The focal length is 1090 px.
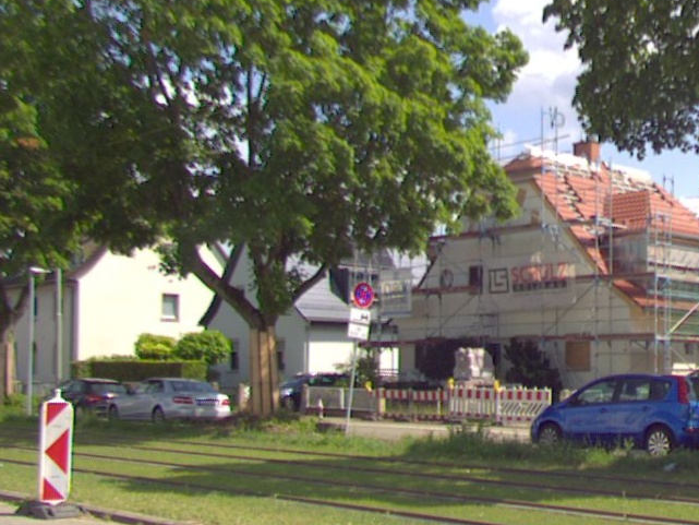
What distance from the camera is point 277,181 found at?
25553 millimetres

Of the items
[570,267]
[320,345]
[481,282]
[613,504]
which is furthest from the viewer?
[320,345]

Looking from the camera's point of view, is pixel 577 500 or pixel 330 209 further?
pixel 330 209

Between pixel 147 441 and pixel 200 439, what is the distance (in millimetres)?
1325

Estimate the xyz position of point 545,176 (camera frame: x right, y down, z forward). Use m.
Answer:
(7.08, -3.06, 39.17)

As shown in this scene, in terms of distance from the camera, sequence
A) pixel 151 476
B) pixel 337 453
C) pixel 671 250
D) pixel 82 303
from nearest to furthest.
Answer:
pixel 151 476 → pixel 337 453 → pixel 671 250 → pixel 82 303

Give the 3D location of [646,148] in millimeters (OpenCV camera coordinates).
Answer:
(5232, -1995, 18905)

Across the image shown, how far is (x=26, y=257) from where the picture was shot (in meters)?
40.2

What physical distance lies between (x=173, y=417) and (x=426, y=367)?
11.5m

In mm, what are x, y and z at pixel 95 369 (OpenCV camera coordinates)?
(-11474, 4926, 54793)

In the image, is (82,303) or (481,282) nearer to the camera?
(481,282)

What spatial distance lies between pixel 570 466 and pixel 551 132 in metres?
23.8

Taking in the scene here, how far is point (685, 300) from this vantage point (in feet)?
115

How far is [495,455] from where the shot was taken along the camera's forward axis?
741 inches

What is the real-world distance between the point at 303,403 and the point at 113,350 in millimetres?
27651

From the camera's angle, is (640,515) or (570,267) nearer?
(640,515)

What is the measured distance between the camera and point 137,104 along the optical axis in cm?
2724

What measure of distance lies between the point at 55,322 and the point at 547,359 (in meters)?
27.6

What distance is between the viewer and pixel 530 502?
12695 mm

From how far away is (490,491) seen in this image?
13963 mm

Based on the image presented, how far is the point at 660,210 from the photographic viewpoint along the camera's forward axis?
40.0 meters

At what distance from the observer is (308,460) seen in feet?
67.4

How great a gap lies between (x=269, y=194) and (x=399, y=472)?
9.20m
